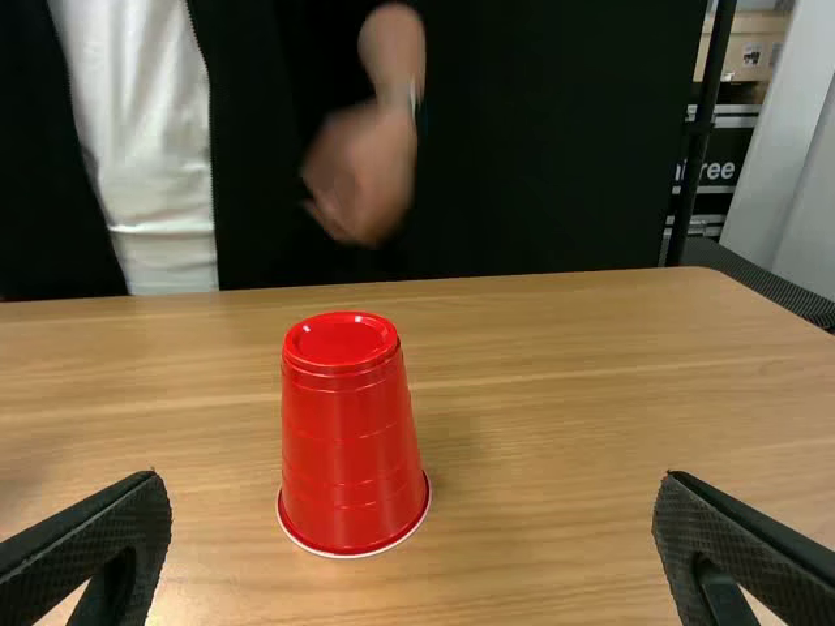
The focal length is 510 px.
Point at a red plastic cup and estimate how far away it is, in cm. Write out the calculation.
Location: (355, 483)
Endpoints: (353, 312), (353, 557)
Apparent span = 557 − 312 = 245 px
True span ≈ 13.7 cm
Depth = focal length × true span / apparent span = 510 × 13.7 / 245 = 28.5 cm
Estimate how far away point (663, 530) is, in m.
0.091
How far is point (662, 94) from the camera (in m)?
0.812
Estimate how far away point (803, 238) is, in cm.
177.6
